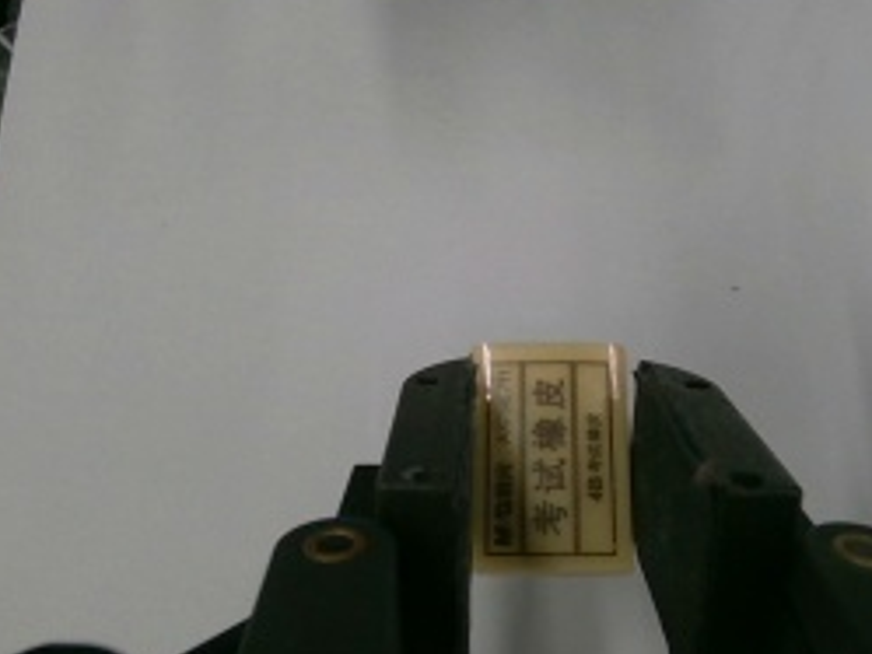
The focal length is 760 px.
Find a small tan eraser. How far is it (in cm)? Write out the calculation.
Location: (555, 529)
Endpoints: (553, 344), (553, 571)
Apparent size = 571 - 344 = 227 px
Physical size ≈ 2.6 cm
Depth = focal length · physical size / apparent size = 760 · 2.6 / 227 = 8.7 cm
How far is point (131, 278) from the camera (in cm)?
16.3
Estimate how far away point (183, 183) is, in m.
0.170
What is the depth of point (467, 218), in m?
0.162
